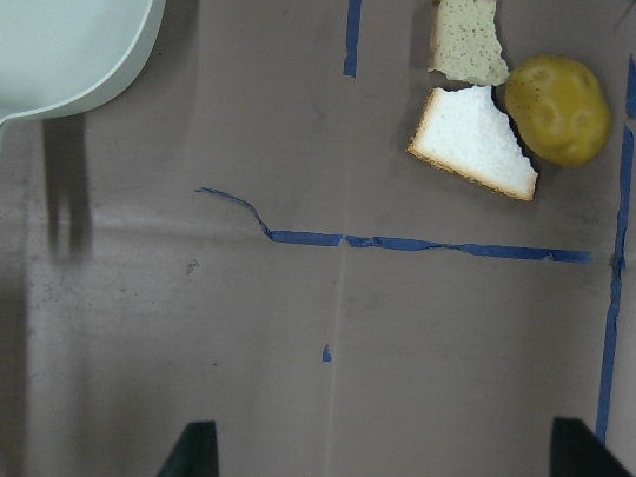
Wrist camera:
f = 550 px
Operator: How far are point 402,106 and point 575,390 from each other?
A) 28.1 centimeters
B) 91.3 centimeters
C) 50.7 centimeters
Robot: A
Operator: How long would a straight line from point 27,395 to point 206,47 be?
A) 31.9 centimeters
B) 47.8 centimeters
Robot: A
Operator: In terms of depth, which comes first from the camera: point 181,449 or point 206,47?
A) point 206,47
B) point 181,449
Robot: B
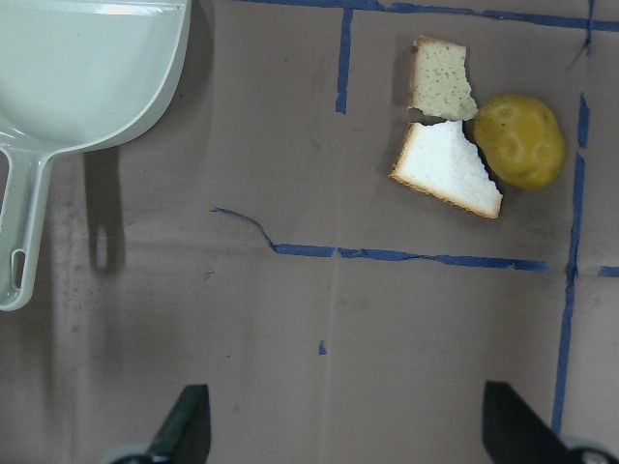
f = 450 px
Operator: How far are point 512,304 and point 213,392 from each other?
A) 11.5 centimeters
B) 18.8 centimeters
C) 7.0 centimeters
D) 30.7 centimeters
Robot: D
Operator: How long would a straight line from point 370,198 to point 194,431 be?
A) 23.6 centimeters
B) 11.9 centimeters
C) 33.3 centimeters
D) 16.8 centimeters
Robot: C
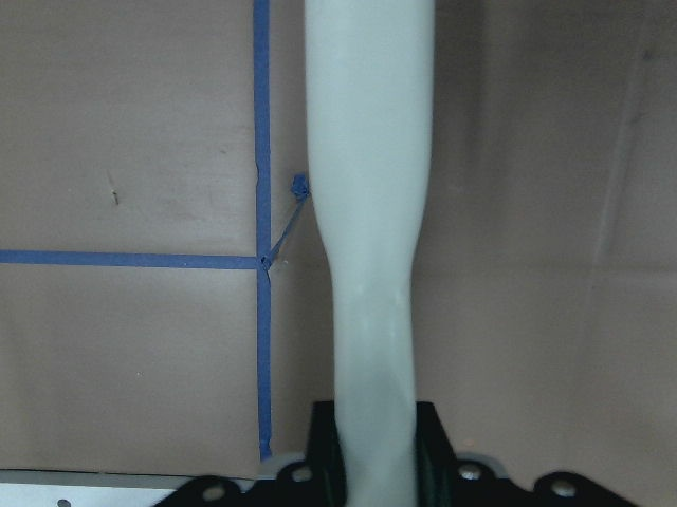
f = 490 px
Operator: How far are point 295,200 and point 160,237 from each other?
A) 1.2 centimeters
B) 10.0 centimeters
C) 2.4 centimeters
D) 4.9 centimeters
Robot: B
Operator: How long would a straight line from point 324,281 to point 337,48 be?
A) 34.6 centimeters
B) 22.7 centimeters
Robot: B
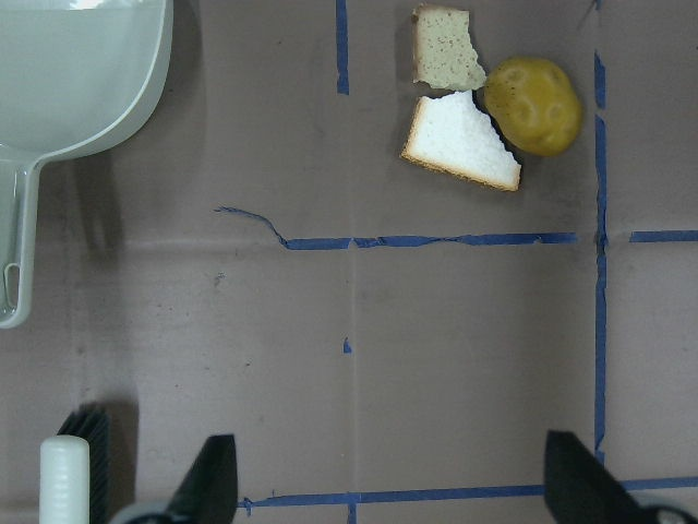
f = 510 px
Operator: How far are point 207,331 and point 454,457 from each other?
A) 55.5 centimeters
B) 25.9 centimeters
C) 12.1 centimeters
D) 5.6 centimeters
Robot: B
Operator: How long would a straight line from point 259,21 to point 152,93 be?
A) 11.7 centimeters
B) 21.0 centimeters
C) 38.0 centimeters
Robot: A
